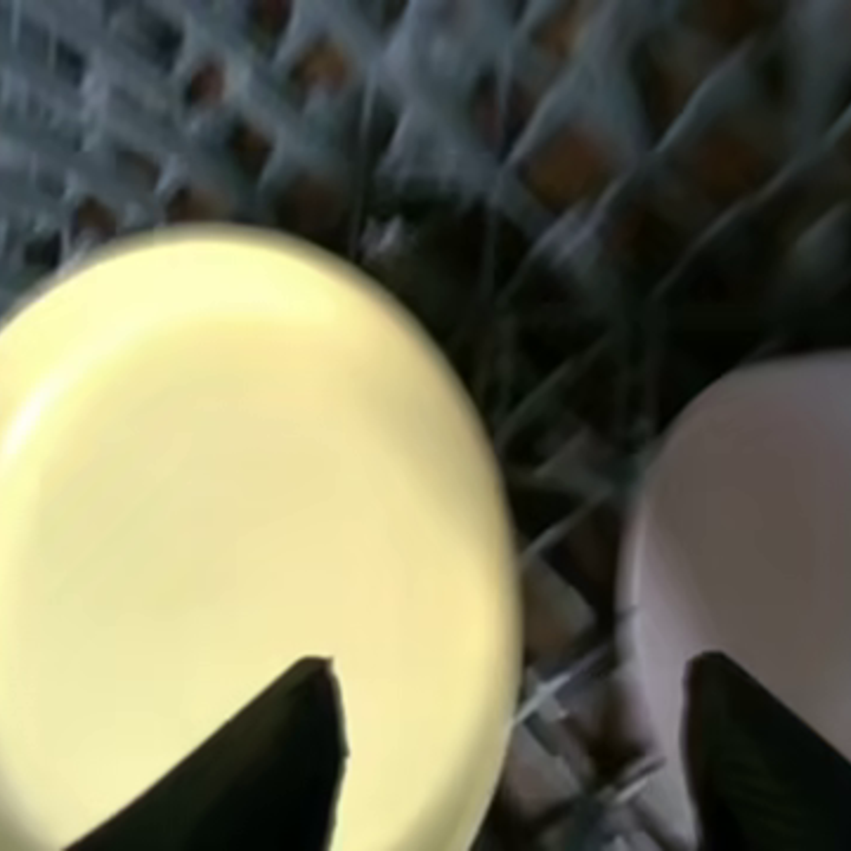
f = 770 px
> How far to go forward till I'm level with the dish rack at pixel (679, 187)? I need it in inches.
7.9 in
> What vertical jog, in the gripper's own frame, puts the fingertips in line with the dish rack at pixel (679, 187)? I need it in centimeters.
up 3.0 cm
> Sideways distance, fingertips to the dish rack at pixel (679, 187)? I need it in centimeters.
right 6.2 cm
